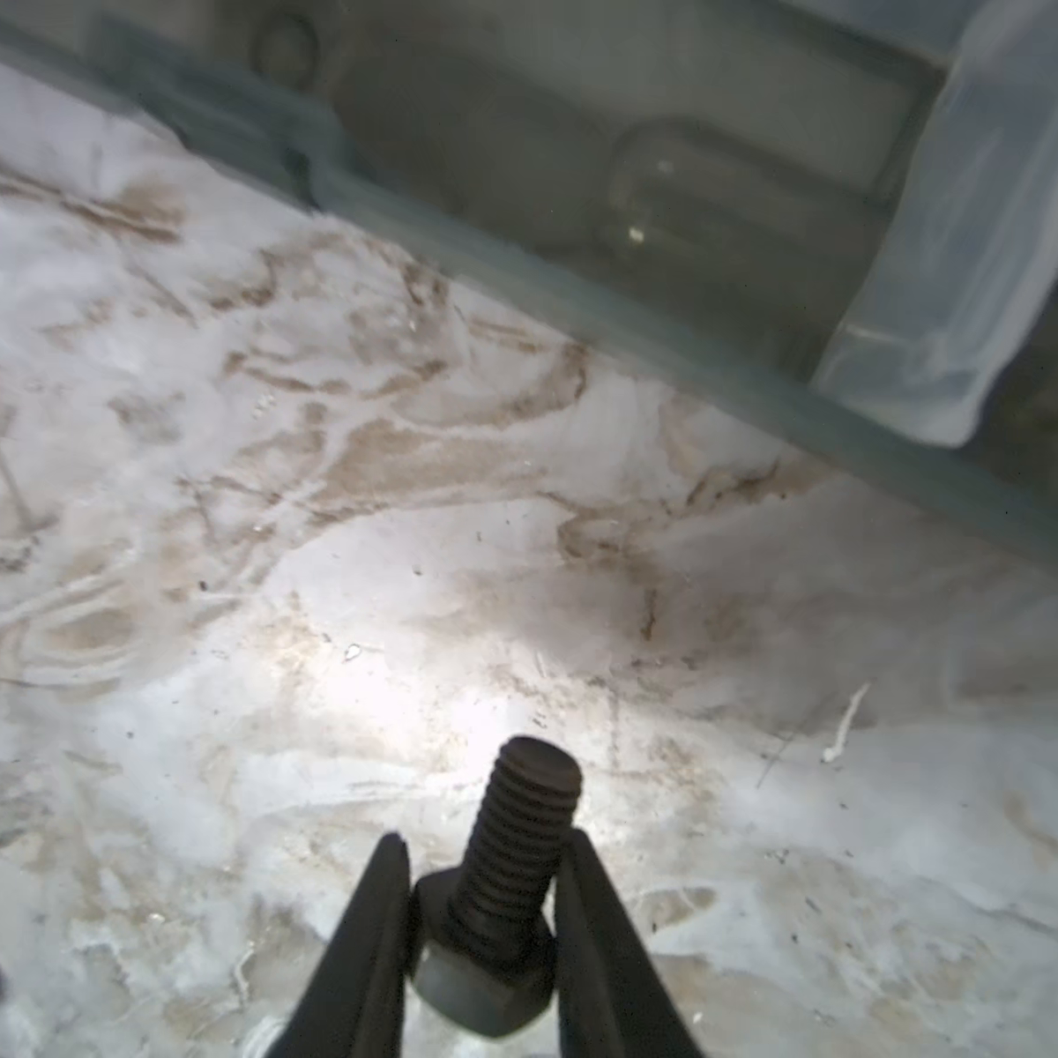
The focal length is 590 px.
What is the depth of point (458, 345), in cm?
12.9
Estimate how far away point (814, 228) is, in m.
0.111
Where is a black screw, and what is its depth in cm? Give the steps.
Pixel: (523, 828)
Edges: (470, 837), (557, 866)
Span in the image = sqrt((557 - 470)^2 + (866 - 837)^2) = 92 px
True span: about 1.3 cm
Depth = focal length * true span / span in the image = 590 * 1.3 / 92 = 8.3 cm
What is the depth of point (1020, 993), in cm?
12.6
